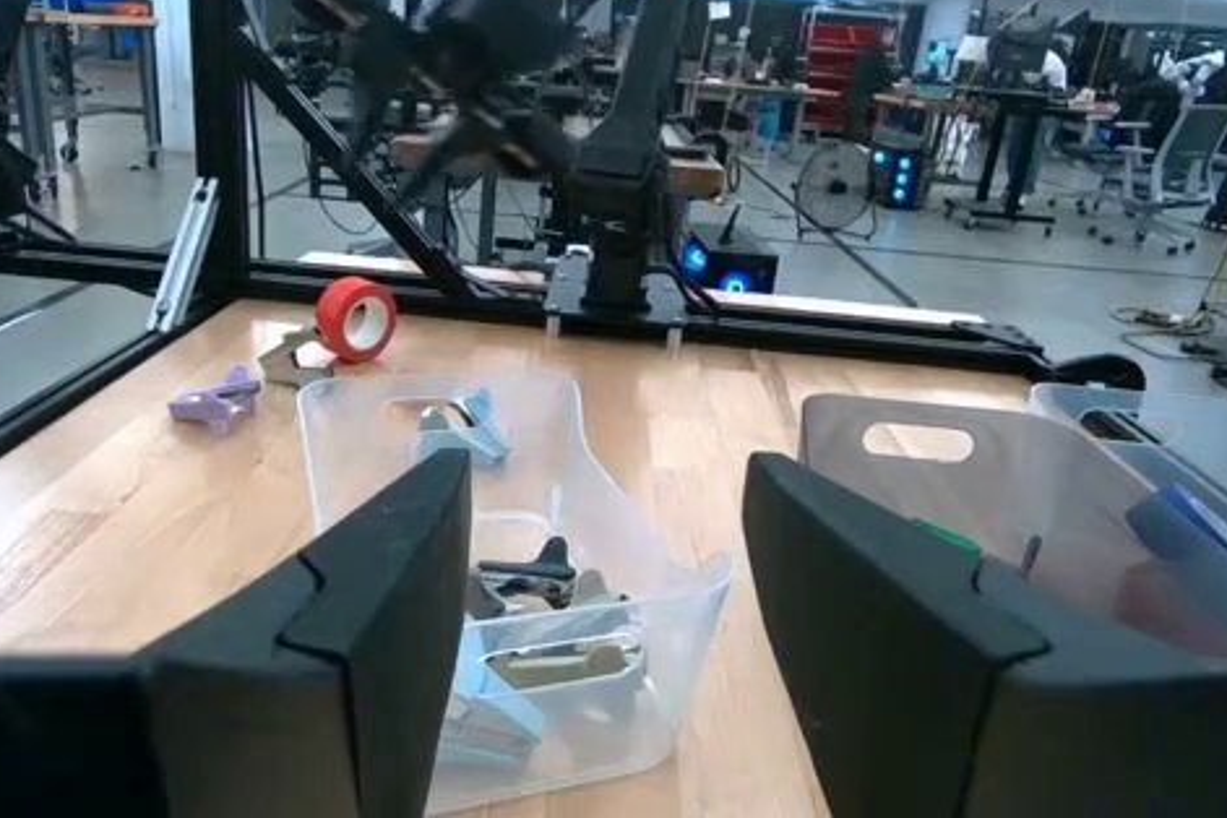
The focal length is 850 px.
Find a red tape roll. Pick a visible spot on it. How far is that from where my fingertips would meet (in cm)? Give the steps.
Where the fingertips would meet: at (619, 494), depth ≈ 10.9 cm
Red tape roll: at (360, 306), depth ≈ 68.8 cm
Forward = object depth − fingertip depth = 68.8 − 10.9 = 57.9 cm
Right of the fingertips ≈ -15.4 cm
Down from the fingertips ≈ -5.5 cm
Straight-line distance = √(forward² + right² + down²) = √(57.9² + (-15.4)² + (-5.5)²) = 60.2 cm
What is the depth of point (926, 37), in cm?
469.5
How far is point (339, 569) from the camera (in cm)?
7.3
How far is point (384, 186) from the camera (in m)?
0.761
